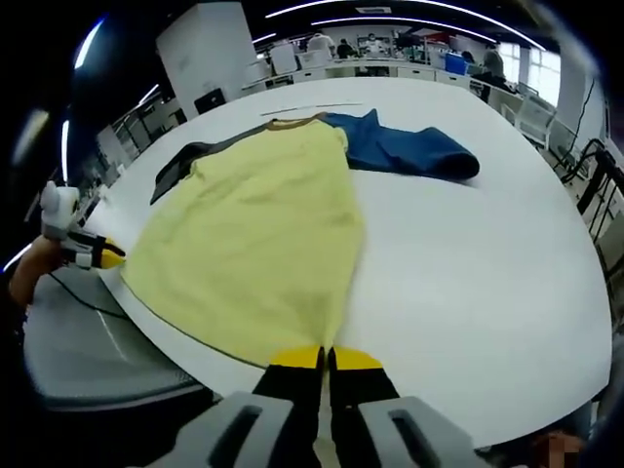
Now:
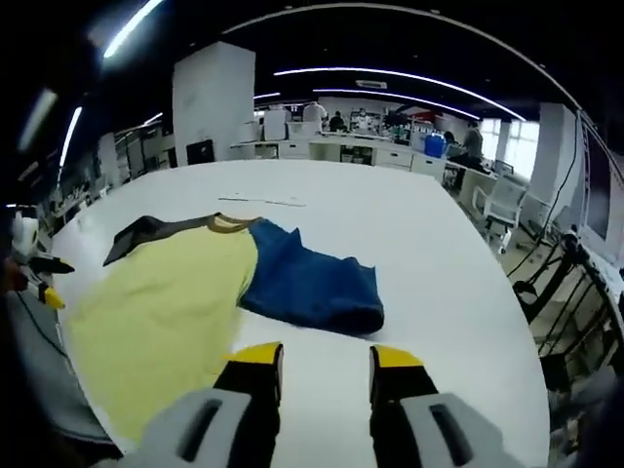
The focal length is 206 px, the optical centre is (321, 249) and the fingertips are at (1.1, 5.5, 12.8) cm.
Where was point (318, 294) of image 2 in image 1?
[416, 151]
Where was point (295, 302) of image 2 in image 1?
[401, 157]
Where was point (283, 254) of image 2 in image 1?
[368, 130]
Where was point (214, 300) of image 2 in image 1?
[314, 169]
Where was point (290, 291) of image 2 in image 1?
[390, 151]
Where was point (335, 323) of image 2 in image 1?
[440, 170]
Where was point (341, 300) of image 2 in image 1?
[439, 153]
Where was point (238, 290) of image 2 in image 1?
[340, 154]
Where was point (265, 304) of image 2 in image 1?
[373, 162]
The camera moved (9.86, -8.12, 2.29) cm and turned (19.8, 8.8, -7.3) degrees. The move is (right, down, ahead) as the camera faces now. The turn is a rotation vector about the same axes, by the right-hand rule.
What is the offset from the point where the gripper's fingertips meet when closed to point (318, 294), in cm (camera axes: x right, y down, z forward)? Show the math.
Same point in image 1: (416, 151)
Lens distortion: too large to triangulate
Depth by eye ≈ 24.4 cm
Right of the camera ≈ -0.5 cm
Down from the camera ≈ 5.4 cm
From the fingertips = (right, down, depth) - fingertips = (-0.5, 5.4, 24.4) - (1.1, 5.5, 12.8) = (-1.6, -0.1, 11.6) cm
Between the fingers? no
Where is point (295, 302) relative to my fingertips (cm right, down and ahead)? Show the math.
Same point in image 1: (401, 157)
Lens distortion: too large to triangulate
Depth by eye ≈ 23.3 cm
Right of the camera ≈ -3.0 cm
Down from the camera ≈ 6.2 cm
From the fingertips = (right, down, depth) - fingertips = (-3.0, 6.2, 23.3) - (1.1, 5.5, 12.8) = (-4.1, 0.7, 10.5) cm
Between the fingers? no
